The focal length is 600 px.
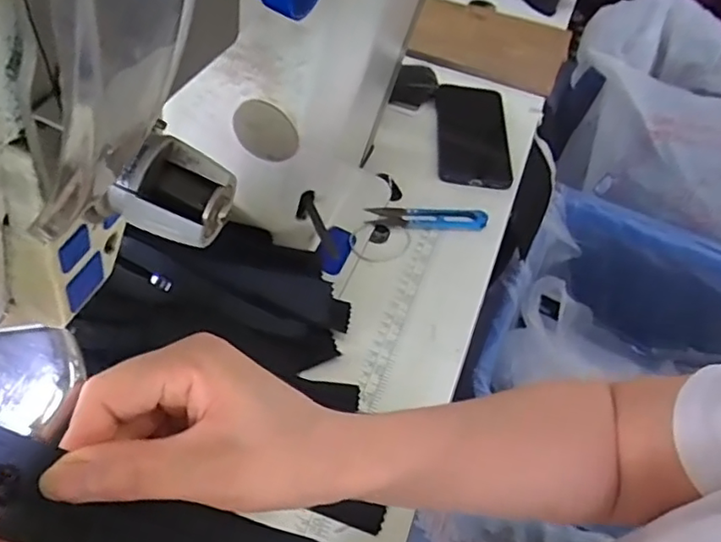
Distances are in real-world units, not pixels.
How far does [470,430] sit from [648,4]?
1022 mm

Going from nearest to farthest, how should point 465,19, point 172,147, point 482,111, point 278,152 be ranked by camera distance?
point 172,147 → point 278,152 → point 482,111 → point 465,19

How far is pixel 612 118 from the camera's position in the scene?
987 mm

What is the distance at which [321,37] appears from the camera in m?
0.345

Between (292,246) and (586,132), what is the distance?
827 millimetres

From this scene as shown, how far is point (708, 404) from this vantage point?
0.322m

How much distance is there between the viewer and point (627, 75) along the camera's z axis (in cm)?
107.6

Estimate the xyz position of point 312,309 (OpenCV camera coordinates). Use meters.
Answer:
(-0.037, 0.029, 0.455)

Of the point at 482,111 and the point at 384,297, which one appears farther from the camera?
the point at 482,111

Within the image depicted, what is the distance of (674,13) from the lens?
1.023 m

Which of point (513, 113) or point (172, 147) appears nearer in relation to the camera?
point (172, 147)

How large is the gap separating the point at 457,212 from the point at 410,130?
0.159 meters

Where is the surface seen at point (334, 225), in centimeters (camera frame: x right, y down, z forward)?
(-2.5, -4.3, 56.6)

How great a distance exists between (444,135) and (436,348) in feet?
0.993

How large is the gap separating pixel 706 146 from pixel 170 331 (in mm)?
848

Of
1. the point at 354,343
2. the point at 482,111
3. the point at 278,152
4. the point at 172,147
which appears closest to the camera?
the point at 172,147

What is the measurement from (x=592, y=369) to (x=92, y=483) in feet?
2.197

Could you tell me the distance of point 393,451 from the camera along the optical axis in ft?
0.895

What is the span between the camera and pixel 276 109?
1.273ft

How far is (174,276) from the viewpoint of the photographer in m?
0.426

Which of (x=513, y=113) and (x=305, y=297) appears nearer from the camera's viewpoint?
(x=305, y=297)

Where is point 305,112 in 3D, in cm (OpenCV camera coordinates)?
(-3.6, -10.4, 39.1)

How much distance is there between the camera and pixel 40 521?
21.0 centimetres
